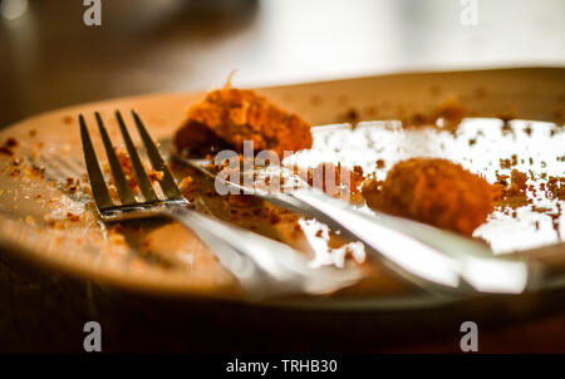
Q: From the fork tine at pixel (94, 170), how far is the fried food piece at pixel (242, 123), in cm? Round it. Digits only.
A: 7
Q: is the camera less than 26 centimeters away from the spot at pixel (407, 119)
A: No.
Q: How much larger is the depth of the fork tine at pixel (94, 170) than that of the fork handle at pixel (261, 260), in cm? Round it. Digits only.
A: 7
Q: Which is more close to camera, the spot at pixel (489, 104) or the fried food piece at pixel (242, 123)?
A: fried food piece at pixel (242, 123)
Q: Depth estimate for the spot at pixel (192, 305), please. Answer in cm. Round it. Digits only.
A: 20
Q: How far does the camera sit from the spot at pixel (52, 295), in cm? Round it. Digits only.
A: 21
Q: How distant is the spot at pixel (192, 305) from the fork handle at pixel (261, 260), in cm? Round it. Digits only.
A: 2
